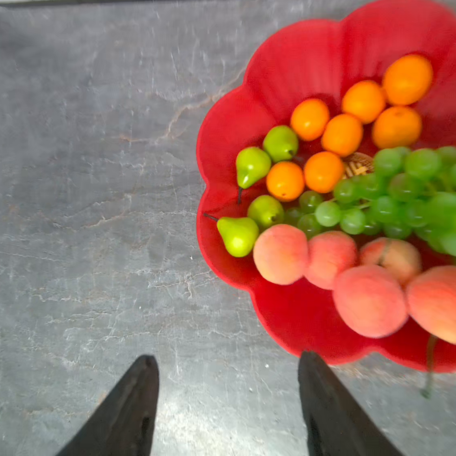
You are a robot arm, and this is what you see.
* **the grapes @ (x=437, y=204) → the peach @ (x=369, y=300) length:** 67 millimeters
* **the grapes depth:** 163 millimeters
* **the peach grasp width:** 40 millimeters
* **the peach depth value:** 165 millimeters
